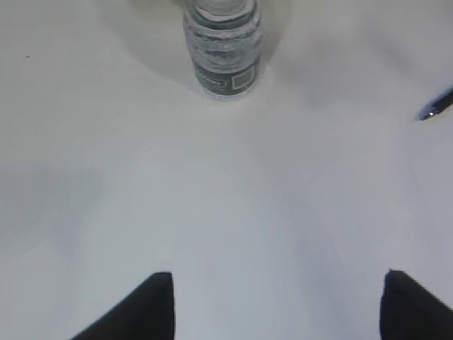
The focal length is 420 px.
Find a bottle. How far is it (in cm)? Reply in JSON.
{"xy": [222, 29], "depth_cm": 27.4}
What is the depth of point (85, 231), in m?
0.39
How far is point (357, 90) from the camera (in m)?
0.42
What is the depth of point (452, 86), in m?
0.42
